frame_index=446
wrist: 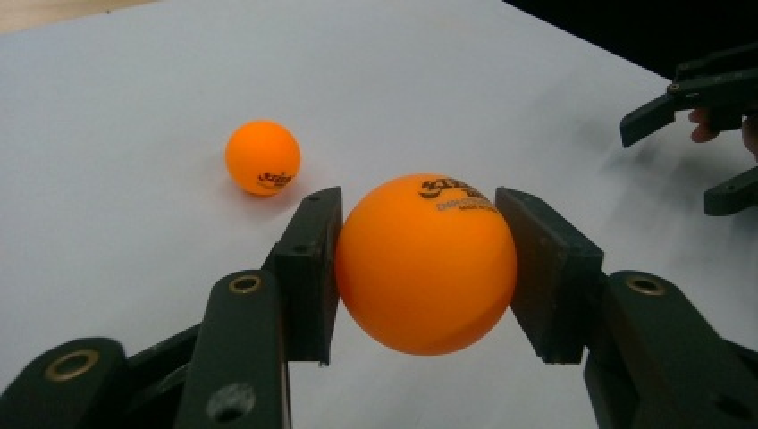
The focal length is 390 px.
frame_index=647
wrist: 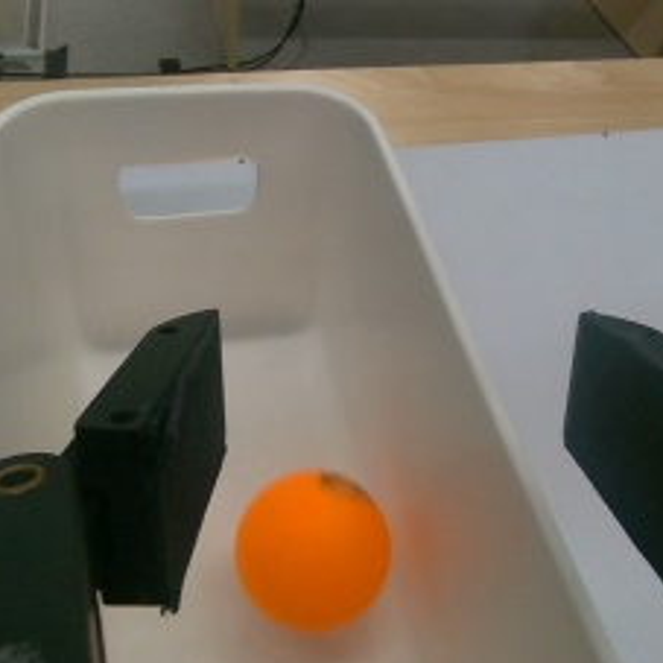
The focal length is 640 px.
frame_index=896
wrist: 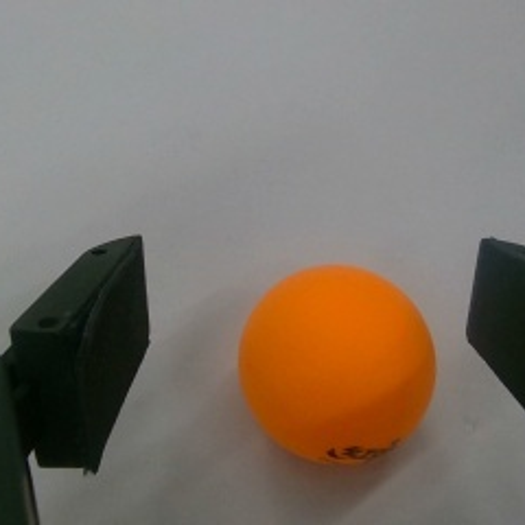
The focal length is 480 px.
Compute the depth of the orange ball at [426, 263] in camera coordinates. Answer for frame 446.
7.9 centimeters
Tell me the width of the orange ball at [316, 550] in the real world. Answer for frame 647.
4.1 centimeters
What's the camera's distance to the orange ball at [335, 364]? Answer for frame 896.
8.4 centimeters
